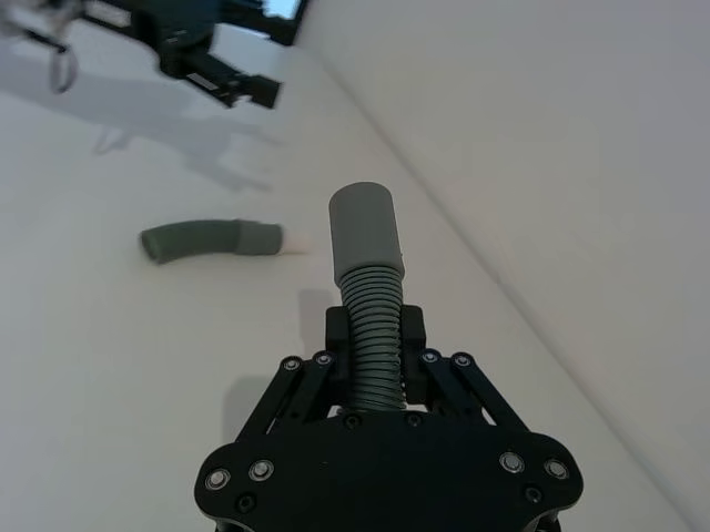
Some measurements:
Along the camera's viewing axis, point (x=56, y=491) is 0.22 meters out.
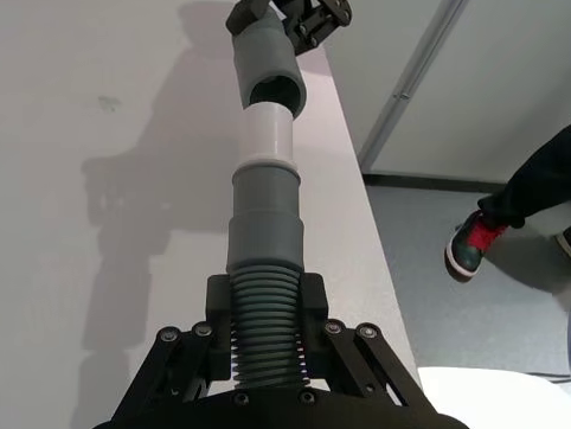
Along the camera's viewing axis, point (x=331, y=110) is 0.40 meters out.
